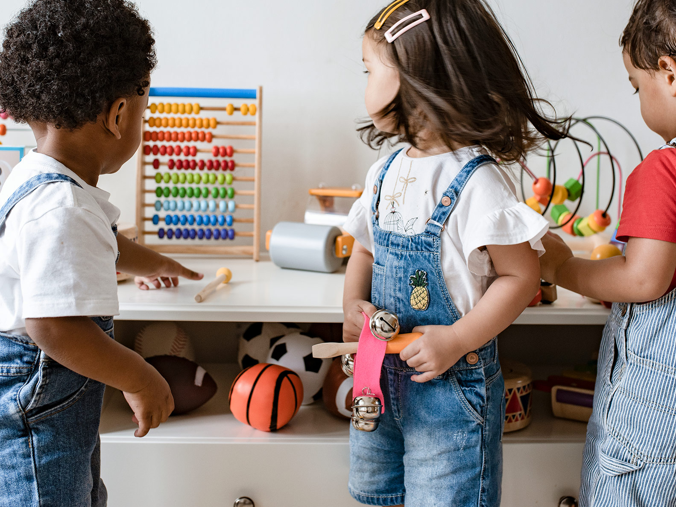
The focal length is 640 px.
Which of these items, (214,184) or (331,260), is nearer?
(331,260)

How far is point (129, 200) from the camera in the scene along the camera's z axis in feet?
5.43

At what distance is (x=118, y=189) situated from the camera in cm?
165

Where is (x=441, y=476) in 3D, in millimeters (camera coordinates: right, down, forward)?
(145, 313, 896)

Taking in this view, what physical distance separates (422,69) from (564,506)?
852 mm

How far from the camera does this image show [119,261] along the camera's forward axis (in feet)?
3.46

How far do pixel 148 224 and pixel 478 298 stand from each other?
3.56ft

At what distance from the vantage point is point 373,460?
0.98 metres

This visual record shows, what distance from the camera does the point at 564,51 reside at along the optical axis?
162cm

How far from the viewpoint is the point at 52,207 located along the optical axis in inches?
29.4

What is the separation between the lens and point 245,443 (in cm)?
116

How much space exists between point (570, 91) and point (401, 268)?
0.98 m

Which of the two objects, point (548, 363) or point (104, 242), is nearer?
point (104, 242)

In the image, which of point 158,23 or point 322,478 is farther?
point 158,23

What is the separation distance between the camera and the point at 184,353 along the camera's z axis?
1.41 metres

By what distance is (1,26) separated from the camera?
1.57 metres

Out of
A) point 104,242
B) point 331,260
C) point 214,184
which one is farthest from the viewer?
point 214,184

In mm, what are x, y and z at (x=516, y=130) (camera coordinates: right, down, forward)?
(249, -171, 888)

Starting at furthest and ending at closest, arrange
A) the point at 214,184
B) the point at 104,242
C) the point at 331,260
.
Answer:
the point at 214,184, the point at 331,260, the point at 104,242

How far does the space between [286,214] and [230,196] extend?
0.16 metres

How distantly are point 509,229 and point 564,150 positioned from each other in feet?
3.13

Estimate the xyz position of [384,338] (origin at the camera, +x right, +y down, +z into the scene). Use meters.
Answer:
(0.06, 0.12, 0.87)

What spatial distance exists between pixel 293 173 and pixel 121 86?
85cm
